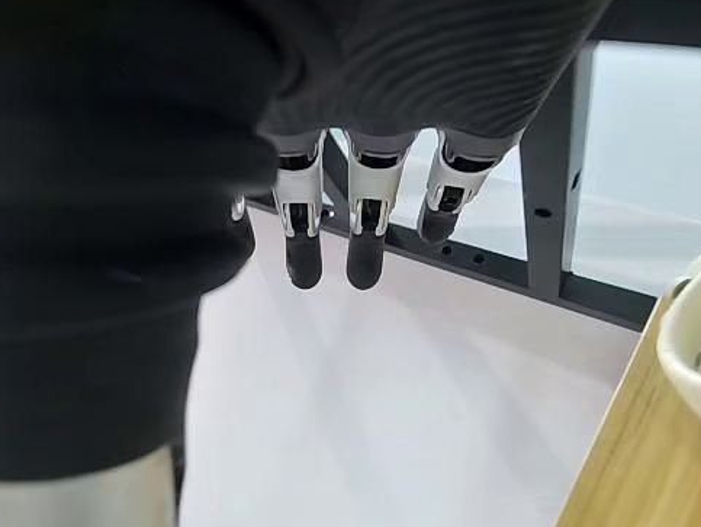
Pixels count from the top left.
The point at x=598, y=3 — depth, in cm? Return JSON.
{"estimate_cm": 5.7}

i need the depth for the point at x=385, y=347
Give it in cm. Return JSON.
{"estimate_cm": 43.1}

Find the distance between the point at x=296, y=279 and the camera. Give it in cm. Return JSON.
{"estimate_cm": 17.9}

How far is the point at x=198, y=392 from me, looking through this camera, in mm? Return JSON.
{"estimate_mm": 504}

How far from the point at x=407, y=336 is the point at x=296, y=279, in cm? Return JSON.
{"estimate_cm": 26.6}

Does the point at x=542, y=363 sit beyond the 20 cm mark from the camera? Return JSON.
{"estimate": true}

